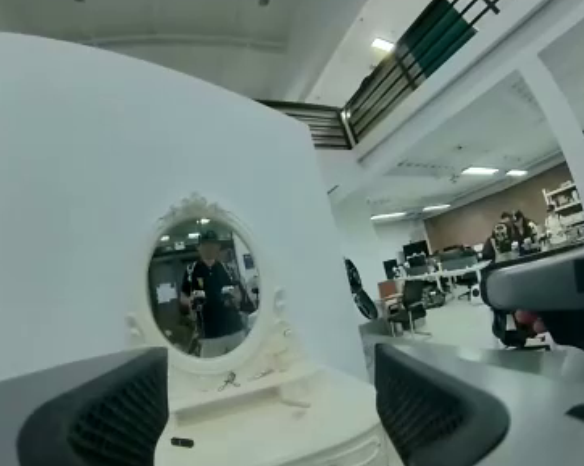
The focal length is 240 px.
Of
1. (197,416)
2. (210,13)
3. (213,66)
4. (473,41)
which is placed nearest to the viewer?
(197,416)

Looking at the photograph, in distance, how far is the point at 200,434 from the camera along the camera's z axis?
0.61 m

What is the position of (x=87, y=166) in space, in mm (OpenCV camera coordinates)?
(-920, -301, 884)

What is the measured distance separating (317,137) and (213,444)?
13.312ft

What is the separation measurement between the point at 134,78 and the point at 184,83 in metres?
0.29

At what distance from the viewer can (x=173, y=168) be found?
1041 mm

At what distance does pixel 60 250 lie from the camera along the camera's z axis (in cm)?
77.0

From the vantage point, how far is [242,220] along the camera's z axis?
109.1cm

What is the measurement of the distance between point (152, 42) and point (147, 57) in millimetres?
312

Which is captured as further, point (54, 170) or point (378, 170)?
point (378, 170)

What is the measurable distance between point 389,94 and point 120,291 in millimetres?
4061

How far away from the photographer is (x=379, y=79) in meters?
3.44

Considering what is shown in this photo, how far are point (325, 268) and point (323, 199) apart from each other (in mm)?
390

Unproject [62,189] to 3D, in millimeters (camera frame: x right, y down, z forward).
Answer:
(-1007, -191, 817)

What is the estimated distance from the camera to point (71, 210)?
0.82 meters

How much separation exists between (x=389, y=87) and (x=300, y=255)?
3.46 metres

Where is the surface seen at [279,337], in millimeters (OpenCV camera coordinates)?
(-49, 452, 1006)

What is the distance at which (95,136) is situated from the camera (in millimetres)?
925

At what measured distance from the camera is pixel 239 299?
3.400 ft

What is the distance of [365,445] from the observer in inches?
22.27

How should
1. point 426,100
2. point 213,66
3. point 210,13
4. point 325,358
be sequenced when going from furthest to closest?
1. point 213,66
2. point 210,13
3. point 426,100
4. point 325,358

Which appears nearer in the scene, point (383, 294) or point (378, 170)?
point (378, 170)

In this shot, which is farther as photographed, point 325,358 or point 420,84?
point 420,84
